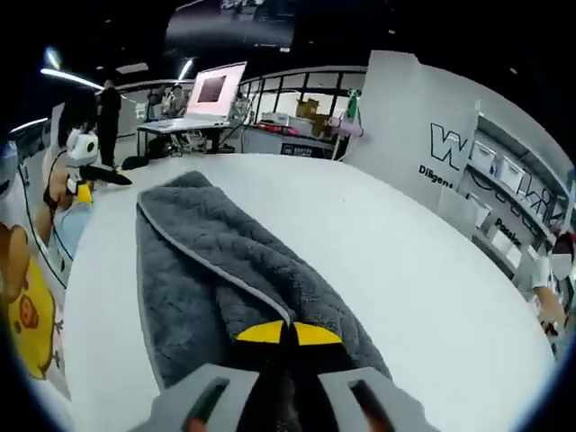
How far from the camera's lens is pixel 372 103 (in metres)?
2.060

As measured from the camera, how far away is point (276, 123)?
2.483 meters

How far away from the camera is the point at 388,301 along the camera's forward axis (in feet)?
0.736

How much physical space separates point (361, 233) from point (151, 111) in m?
3.725

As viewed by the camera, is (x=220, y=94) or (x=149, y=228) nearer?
(x=149, y=228)

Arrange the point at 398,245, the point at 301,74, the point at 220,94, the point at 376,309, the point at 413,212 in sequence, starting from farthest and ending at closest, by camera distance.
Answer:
the point at 301,74 → the point at 413,212 → the point at 220,94 → the point at 398,245 → the point at 376,309

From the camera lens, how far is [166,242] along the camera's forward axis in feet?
0.668

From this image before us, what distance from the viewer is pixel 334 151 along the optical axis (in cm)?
244.8

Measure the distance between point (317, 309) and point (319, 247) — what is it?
7.02 inches

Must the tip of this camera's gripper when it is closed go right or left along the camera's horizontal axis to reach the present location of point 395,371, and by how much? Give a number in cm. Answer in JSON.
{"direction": "right", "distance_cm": 10.2}

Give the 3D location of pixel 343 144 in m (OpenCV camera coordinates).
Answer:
(0.802, -1.294, 2.521)

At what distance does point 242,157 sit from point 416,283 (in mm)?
689

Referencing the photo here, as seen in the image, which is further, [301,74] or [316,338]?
[301,74]

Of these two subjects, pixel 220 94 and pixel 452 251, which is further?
pixel 220 94

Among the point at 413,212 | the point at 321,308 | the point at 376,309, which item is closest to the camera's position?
the point at 321,308

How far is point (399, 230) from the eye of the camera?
0.438 metres

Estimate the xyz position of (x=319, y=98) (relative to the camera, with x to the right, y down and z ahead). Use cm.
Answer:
(65.9, -294.5, 340.2)

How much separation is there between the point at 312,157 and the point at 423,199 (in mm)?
1624

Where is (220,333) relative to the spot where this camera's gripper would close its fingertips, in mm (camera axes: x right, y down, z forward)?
(-70, 32, 10)

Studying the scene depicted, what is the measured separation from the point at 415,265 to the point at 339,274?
0.196m

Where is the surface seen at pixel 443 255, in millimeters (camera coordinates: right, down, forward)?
(422, 64, 391)

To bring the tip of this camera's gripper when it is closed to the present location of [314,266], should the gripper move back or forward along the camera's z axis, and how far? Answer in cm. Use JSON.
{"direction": "forward", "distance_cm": 12.7}

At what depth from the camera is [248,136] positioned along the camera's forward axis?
2373 millimetres

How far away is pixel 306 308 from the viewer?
0.407ft

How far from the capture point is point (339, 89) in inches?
116.61

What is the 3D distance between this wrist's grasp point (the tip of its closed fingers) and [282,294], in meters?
0.024

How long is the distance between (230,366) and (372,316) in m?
0.194
